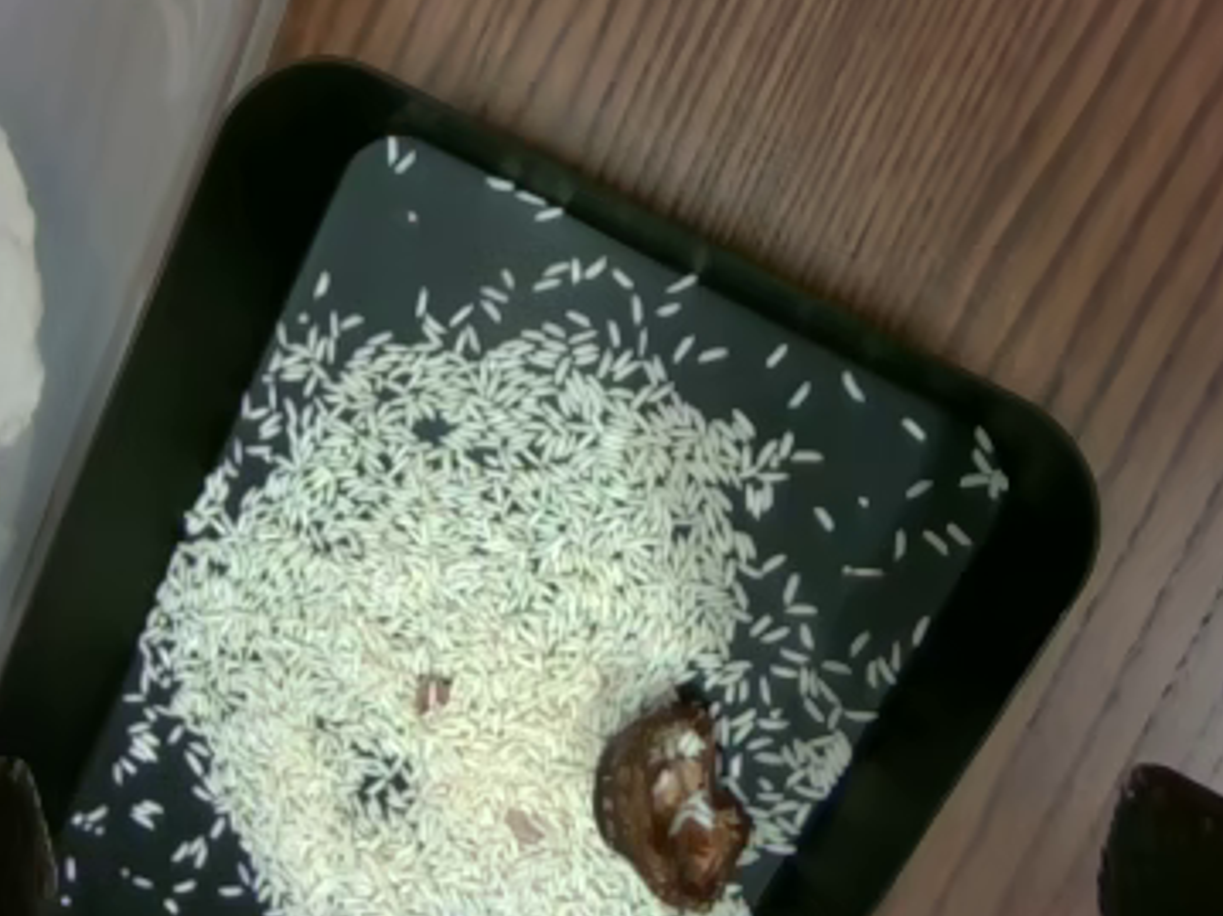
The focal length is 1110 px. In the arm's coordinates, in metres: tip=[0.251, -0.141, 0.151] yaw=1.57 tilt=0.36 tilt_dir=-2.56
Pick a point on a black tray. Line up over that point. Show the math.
Black tray: pixel (325, 110)
Going straight down, the gripper lands at: (714, 485)
Error right in the image ≈ -0.084 m
Error up in the image ≈ 0.081 m
Image right, in the arm's axes = (cos(yaw), sin(yaw)) = (cos(1.57), sin(1.57)) = (0.001, 1.000)
Image up, in the arm's axes = (-sin(yaw), cos(yaw)) = (-1.000, 0.001)
Move = error right × image right + error up × image up = -0.084 × (0.001, 1.000) + 0.081 × (-1.000, 0.001) = (-0.081, -0.084) m
Goal = tip + move = (0.251, -0.141) + (-0.081, -0.084) = (0.170, -0.225) m
Distance to move = √((-0.081)² + (-0.084)²) = 0.117 m
Already lined up (within 0.02 m)? 0.117 ≥ 0.02, so no
